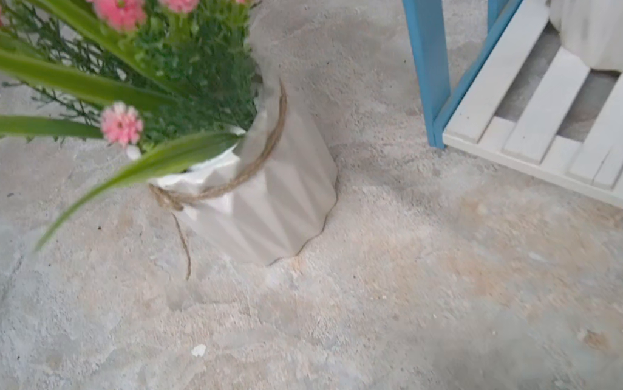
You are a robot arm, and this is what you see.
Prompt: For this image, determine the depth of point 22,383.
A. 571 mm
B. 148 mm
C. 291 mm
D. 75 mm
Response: C

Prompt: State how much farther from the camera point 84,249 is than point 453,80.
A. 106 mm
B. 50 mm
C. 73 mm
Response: C

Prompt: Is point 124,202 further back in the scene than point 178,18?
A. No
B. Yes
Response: B

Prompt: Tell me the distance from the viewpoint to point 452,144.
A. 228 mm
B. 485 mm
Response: A

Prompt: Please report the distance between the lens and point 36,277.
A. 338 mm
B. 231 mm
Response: A

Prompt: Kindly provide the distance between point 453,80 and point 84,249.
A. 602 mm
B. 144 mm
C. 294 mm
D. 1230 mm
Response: C

